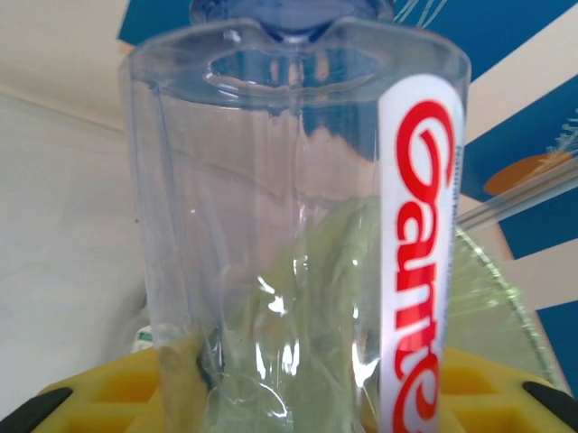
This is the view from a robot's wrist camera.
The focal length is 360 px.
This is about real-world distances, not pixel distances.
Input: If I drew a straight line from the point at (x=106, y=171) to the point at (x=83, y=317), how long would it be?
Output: 180 mm.
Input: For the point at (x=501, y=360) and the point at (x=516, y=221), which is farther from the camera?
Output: The point at (x=516, y=221).
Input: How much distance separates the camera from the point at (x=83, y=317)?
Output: 356 mm.
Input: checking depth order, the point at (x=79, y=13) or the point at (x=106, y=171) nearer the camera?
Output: The point at (x=79, y=13).
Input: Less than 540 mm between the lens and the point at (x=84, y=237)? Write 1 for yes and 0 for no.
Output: 1
